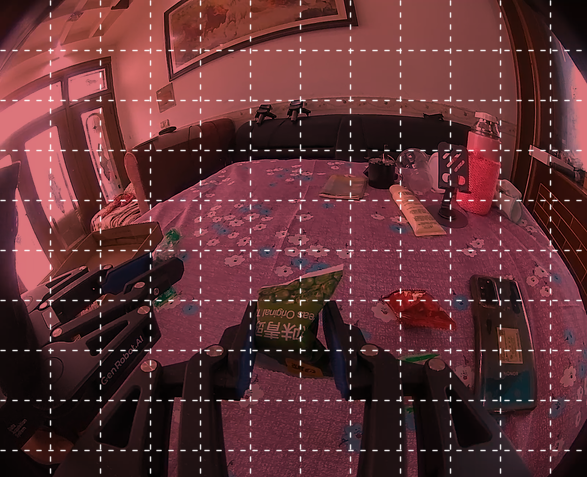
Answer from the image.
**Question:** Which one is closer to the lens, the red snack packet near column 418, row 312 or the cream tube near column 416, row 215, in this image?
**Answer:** The red snack packet.

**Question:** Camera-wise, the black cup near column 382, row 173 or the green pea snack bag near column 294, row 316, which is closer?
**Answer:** The green pea snack bag, I think.

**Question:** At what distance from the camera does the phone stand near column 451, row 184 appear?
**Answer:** 283mm or so.

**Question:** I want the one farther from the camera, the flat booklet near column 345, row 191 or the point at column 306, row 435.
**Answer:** The flat booklet near column 345, row 191 is further.

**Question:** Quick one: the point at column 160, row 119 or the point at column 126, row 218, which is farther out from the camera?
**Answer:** My answer is the point at column 160, row 119.

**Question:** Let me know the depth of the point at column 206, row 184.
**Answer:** Around 570mm.

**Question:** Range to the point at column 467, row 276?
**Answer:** Estimated at 204mm.

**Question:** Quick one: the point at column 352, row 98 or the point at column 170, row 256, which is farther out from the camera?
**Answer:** The point at column 352, row 98 sits farther back.

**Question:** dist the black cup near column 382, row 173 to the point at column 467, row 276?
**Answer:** The distance is about 277mm.

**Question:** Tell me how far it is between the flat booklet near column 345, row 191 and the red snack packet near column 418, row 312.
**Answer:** 305mm or so.

